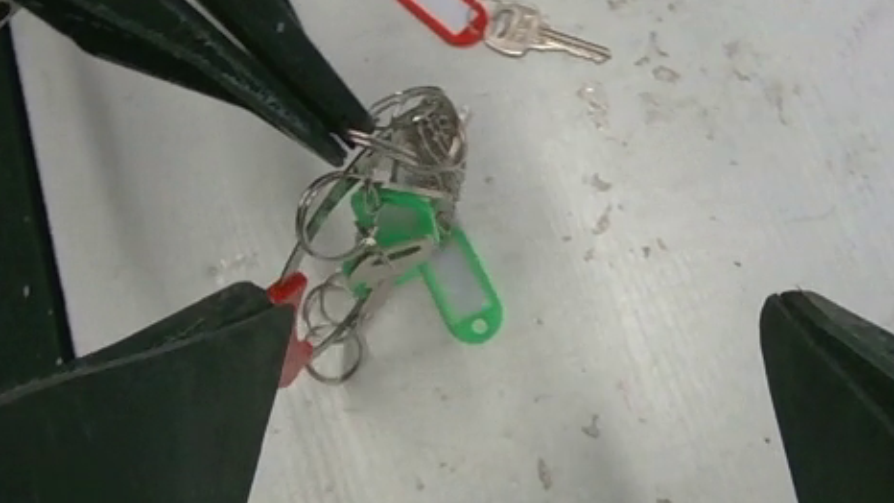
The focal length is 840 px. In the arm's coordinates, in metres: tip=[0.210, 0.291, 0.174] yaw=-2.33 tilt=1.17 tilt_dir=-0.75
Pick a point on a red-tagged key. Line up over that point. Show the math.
Red-tagged key: pixel (469, 8)
Spot straight below the gripper: (539, 386)
Error right in the picture ≈ -0.029 m
Error up in the picture ≈ 0.159 m
Picture right, in the arm's axes = (cos(yaw), sin(yaw)) = (cos(-2.33), sin(-2.33)) = (-0.688, -0.725)
Picture up, in the arm's axes = (-sin(yaw), cos(yaw)) = (0.725, -0.688)
Move = error right × picture right + error up × picture up = -0.029 × (-0.688, -0.725) + 0.159 × (0.725, -0.688) = (0.135, -0.088) m
Target = tip + move = (0.210, 0.291) + (0.135, -0.088) = (0.345, 0.203) m
Distance to move = √(0.135² + (-0.088)²) = 0.161 m
Lined up already (within 0.02 m)? 0.161 ≥ 0.02, so no
